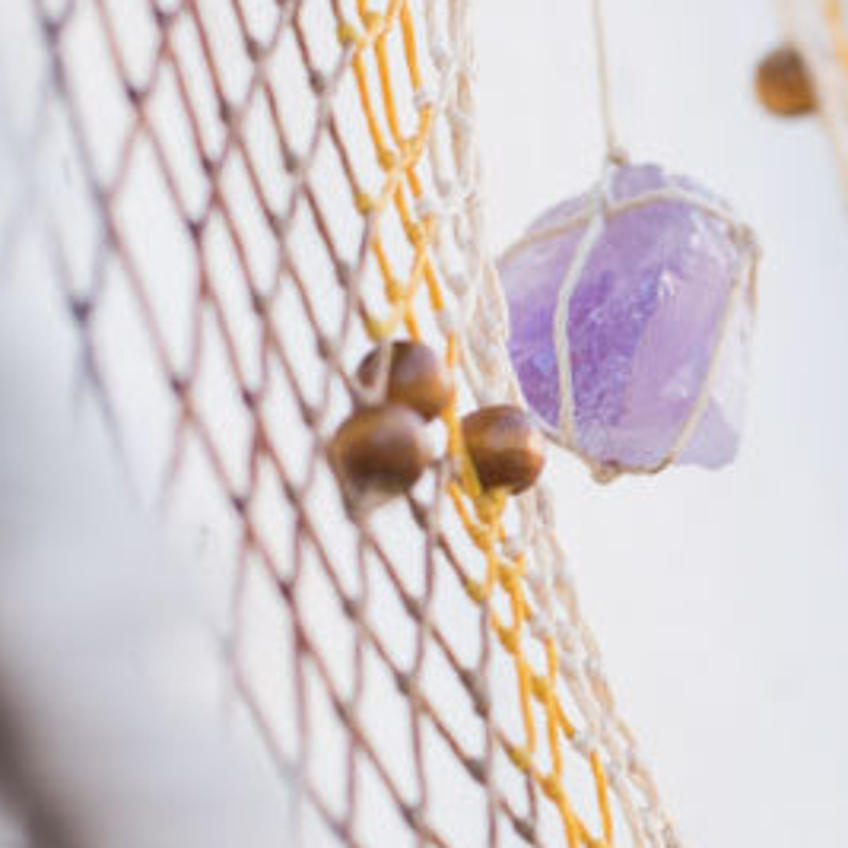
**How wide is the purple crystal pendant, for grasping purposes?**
about 2.8 cm

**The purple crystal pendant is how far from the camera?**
about 38.0 cm

